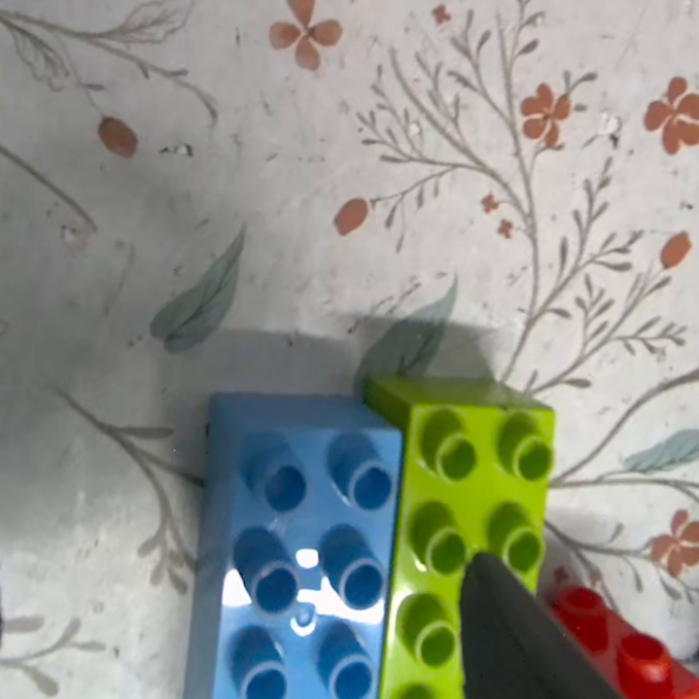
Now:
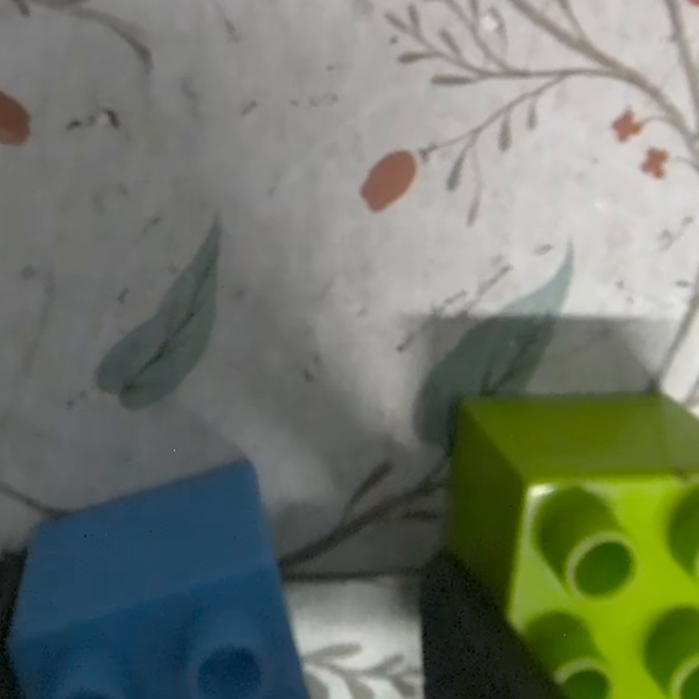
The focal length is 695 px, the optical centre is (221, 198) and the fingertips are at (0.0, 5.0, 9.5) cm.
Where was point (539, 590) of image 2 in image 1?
[420, 481]
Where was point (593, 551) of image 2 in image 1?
[452, 446]
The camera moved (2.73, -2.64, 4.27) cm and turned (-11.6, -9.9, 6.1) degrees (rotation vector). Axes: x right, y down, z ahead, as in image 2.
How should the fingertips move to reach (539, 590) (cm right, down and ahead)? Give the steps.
In image 1: (420, 481)
Lens distortion: small
Corrected for the turn = (420, 481) rotated by (11.6, 9.9, -6.1) degrees = (565, 312)
Parallax in y = 312 - 590 = -278 px
Pixels from centre = 312 - 198 = 114 px
Depth = (focal length * move down - pixels from centre * move ahead) / parallax = (695 * (-2.64) - 114 * 4.27) / (-278) = (-1834.8 - 486.78) / (-278) = -2321.58 / (-278) = 8.4 cm
Right of the camera ~ 3.8 cm
Down from the camera ~ 4.4 cm
From the fingertips = (right, down, depth) - fingertips = (3.8, 4.4, 8.4) - (0.0, 5.0, 9.5) = (3.8, -0.6, -1.1) cm
Between the fingers? maybe
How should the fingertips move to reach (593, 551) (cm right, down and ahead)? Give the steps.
In image 1: (452, 446)
Lens distortion: small
Corrected for the turn = (452, 446) rotated by (11.6, 9.9, -6.1) degrees = (599, 276)
Parallax in y = 276 - 551 = -275 px
Pixels from centre = 276 - 198 = 78 px
Depth = (focal length * move down - pixels from centre * move ahead) / parallax = (695 * (-2.64) - 78 * 4.27) / (-275) = (-1834.8 - 333.06) / (-275) = -2167.86 / (-275) = 7.9 cm
Right of the camera ~ 4.2 cm
Down from the camera ~ 3.7 cm
From the fingertips = (right, down, depth) - fingertips = (4.2, 3.7, 7.9) - (0.0, 5.0, 9.5) = (4.2, -1.3, -1.6) cm
Between the fingers? no
